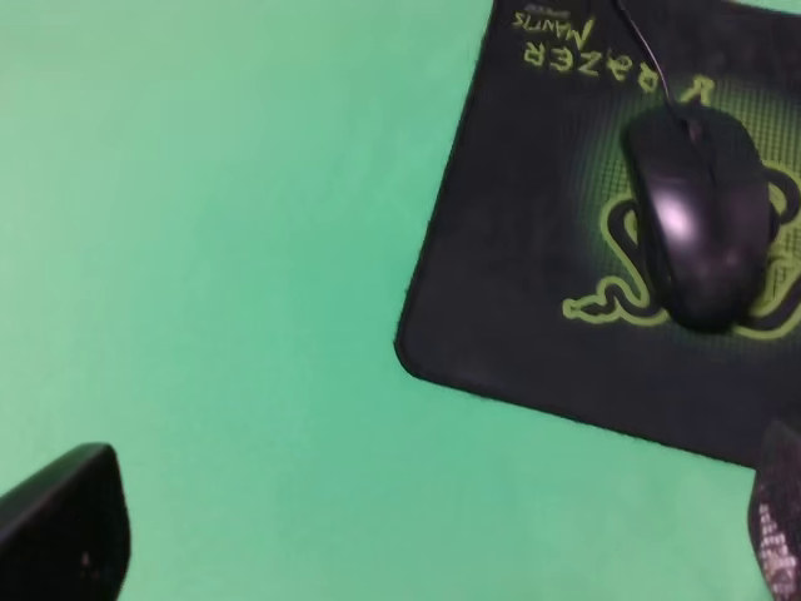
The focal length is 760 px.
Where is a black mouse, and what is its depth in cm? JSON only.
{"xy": [696, 172], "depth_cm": 34.3}
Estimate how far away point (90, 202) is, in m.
0.381
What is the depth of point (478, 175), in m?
0.383
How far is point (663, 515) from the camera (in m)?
0.326
